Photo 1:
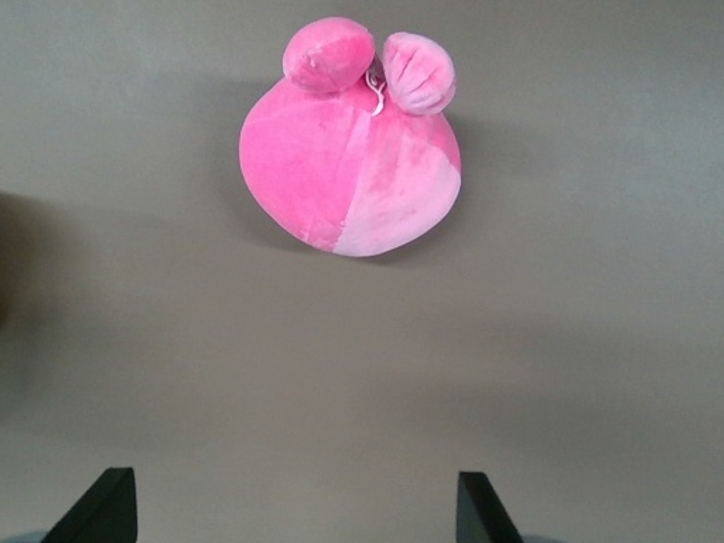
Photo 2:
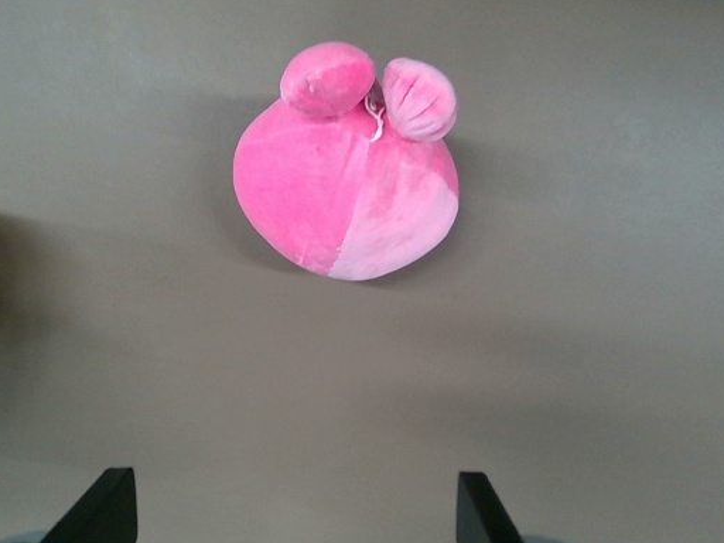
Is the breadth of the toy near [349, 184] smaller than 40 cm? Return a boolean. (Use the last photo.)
true
